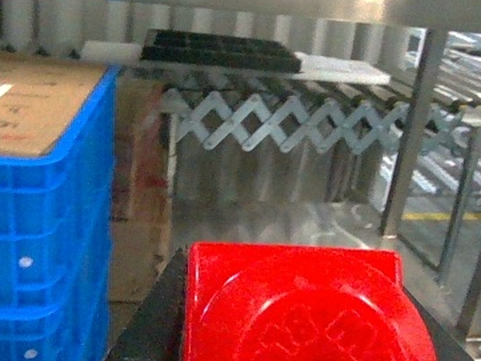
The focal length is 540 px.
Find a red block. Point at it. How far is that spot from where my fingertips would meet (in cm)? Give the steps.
Where the fingertips would meet: at (268, 268), depth ~ 10.1 cm
Red block: at (309, 353), depth ~ 6.3 cm
Forward = object depth - fingertip depth = 6.3 - 10.1 = -3.8 cm
Right of the fingertips ~ 0.2 cm
Down from the fingertips ~ 0.2 cm
Total distance = sqrt(forward**2 + right**2 + down**2) = sqrt((-3.8)**2 + 0.2**2 + 0.2**2) = 3.8 cm
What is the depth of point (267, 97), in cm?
146.4
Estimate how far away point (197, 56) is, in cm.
154.9
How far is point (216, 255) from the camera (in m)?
0.078
